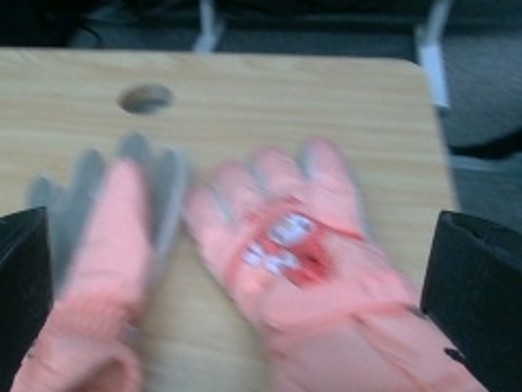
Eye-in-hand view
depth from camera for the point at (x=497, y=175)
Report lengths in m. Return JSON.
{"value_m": 1.24}
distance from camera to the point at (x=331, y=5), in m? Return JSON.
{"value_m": 1.89}
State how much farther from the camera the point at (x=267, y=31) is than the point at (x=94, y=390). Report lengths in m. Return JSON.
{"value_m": 1.55}
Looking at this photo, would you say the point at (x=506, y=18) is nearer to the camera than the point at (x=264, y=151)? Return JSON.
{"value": false}
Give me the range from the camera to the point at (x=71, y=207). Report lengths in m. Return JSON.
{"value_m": 0.28}
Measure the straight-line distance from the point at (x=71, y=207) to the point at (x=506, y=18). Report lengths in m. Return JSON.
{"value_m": 1.97}
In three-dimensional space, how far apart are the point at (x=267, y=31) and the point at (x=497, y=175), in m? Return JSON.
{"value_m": 0.94}
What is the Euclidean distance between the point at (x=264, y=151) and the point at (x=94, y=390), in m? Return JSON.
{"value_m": 0.19}
